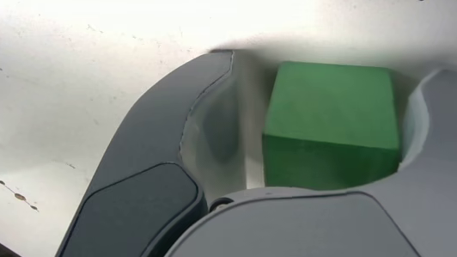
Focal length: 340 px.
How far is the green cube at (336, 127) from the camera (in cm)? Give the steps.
Actual size ≈ 3.9 cm
Edges: (264, 123), (399, 131)
Size in pixels = sqrt((399 - 264)^2 + (131 - 123)^2) = 135 px
Distance = focal length * actual size / size in pixels = 340 * 3.9 / 135 = 9.8 cm
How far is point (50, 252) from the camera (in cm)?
37.3
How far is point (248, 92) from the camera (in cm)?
14.3
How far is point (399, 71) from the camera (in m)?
0.121
